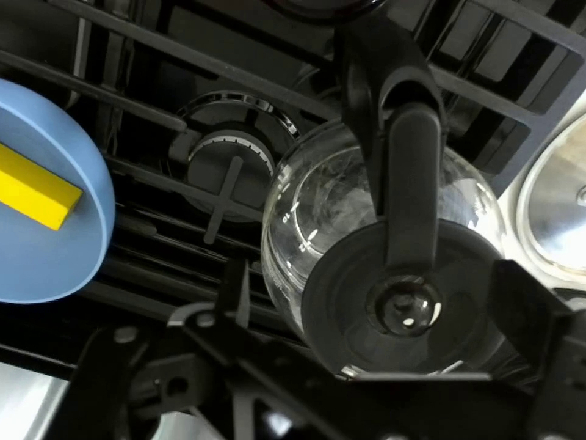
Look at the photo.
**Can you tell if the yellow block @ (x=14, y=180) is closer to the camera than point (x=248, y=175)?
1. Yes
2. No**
1.

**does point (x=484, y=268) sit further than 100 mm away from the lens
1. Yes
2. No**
1.

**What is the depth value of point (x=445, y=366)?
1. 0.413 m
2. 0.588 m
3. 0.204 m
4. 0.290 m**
3.

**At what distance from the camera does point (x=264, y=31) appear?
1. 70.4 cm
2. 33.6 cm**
2.

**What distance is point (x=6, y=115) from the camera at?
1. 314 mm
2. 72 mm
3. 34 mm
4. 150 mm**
1.

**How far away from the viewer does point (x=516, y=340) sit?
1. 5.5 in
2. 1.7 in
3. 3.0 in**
1.

